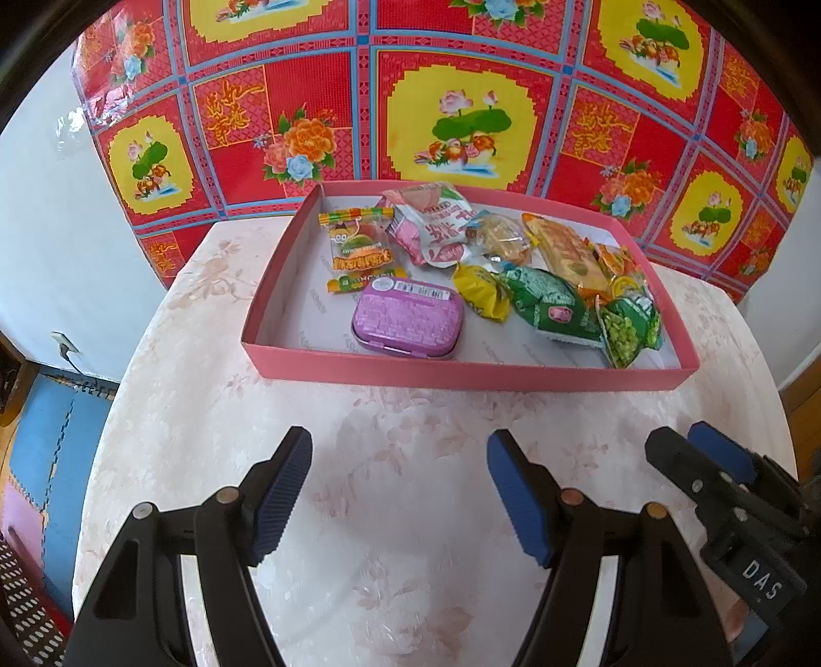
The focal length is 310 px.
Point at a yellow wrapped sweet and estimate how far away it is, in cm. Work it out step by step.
Position in the image: (483, 299)
Opposite edges: (460, 263), (504, 320)
Span in pixels = sqrt((504 - 460)^2 + (320 - 263)^2) = 72 px
Real span ≈ 4.1 cm
Depth = focal length * real span / span in pixels = 310 * 4.1 / 72 = 17.7 cm
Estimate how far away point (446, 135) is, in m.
0.194
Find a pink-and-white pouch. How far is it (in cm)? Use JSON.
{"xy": [434, 226], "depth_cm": 18.4}
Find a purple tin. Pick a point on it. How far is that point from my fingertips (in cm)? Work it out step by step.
Where the fingertips would meet: pixel (397, 431), depth ≈ 13.1 cm
Purple tin: pixel (408, 319), depth ≈ 16.2 cm
Forward = object depth - fingertip depth = 16.2 - 13.1 = 3.1 cm
Right of the fingertips ≈ 0.6 cm
Down from the fingertips ≈ -5.0 cm
Straight-line distance = sqrt(forward^2 + right^2 + down^2) = sqrt(3.1^2 + 0.6^2 + (-5.0)^2) = 5.9 cm
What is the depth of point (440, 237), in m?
0.185
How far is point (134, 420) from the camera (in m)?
0.136
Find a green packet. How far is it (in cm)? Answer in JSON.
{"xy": [552, 307], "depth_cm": 14.8}
